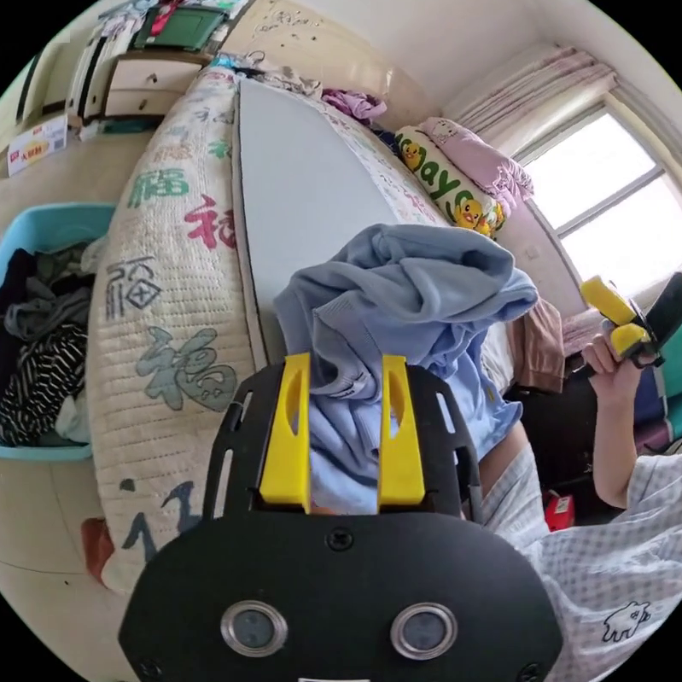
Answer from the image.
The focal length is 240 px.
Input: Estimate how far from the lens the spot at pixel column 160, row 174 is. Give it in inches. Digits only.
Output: 8.8
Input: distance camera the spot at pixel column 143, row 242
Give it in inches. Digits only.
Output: 7.1
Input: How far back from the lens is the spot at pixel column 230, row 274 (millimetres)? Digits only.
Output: 223
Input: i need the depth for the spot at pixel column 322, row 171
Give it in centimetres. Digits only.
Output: 44.2
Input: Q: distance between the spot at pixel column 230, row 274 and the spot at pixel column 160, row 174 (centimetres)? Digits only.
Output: 20.7
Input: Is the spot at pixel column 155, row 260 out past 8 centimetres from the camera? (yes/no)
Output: yes
